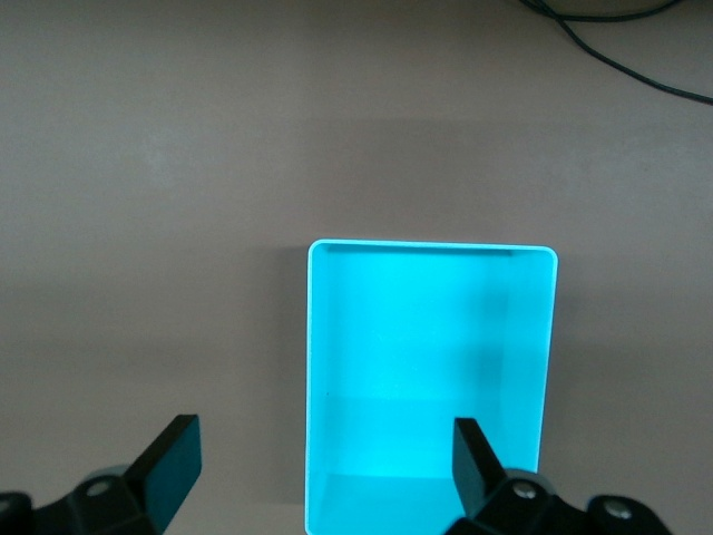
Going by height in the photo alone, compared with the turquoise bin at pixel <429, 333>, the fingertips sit lower.
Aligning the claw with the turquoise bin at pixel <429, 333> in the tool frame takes 100 millimeters right and 60 millimeters down.
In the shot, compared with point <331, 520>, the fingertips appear higher.
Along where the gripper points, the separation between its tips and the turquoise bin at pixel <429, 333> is 356 millimeters.
